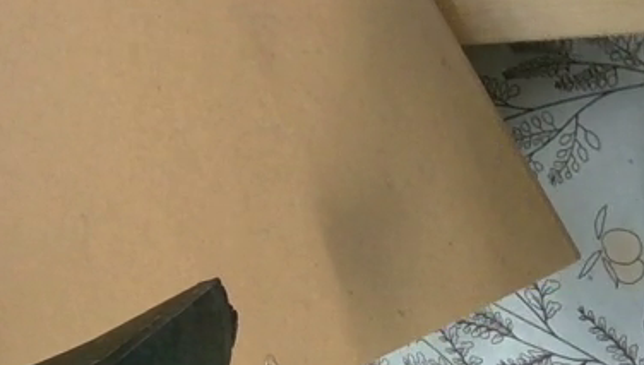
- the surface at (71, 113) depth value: 255 millimetres.
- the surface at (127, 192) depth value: 244 millimetres.
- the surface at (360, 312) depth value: 186 millimetres.
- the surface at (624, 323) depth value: 165 millimetres.
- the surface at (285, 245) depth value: 198 millimetres.
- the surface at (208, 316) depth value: 138 millimetres.
